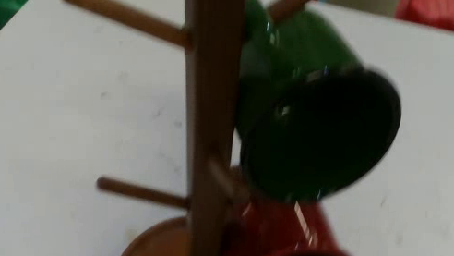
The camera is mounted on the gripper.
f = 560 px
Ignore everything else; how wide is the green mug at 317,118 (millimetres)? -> 86 mm
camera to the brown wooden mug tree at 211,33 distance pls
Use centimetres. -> 25.4 cm
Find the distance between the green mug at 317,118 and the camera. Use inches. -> 12.8 in
